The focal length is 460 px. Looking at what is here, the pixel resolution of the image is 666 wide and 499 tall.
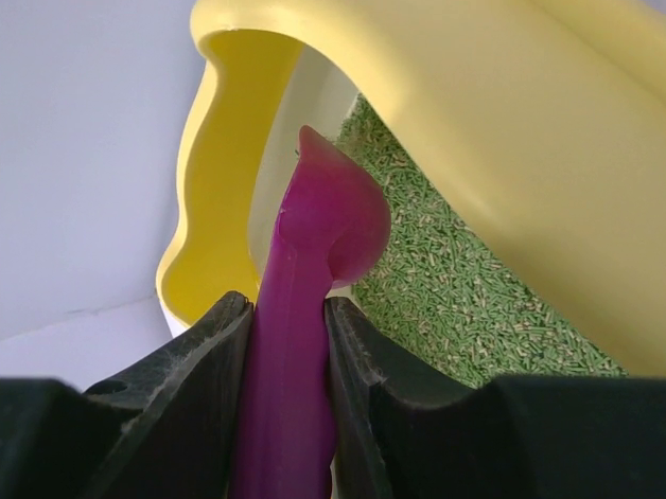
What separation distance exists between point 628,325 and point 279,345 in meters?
0.077

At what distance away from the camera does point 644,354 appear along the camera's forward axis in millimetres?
91

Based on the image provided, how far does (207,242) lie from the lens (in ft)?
0.947

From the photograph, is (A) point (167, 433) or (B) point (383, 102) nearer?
(A) point (167, 433)

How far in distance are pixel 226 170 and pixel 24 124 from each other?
1.104ft

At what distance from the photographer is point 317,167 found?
18.0cm

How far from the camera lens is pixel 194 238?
274mm

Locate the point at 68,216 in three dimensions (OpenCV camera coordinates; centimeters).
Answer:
(-38.1, -4.7, 62.4)

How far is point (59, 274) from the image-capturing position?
74.9cm

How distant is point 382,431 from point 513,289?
19.2 cm

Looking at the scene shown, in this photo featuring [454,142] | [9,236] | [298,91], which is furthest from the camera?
[9,236]

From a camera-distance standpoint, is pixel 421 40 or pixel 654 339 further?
pixel 421 40

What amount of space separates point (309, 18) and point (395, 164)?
175 mm

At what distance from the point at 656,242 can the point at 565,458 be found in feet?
0.268

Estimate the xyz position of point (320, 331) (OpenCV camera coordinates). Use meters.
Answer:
(-0.004, 0.023, 0.128)

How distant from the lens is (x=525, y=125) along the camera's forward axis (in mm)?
107

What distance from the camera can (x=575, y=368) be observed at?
22.1 centimetres

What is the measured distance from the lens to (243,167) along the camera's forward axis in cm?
27.9

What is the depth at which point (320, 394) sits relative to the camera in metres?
0.113

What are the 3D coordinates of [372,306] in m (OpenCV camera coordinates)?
(0.029, 0.043, 0.351)

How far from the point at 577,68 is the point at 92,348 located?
101.9cm

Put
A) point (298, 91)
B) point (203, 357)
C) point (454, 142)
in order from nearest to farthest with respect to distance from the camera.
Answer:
point (203, 357)
point (454, 142)
point (298, 91)

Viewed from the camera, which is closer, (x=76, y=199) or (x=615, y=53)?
(x=615, y=53)
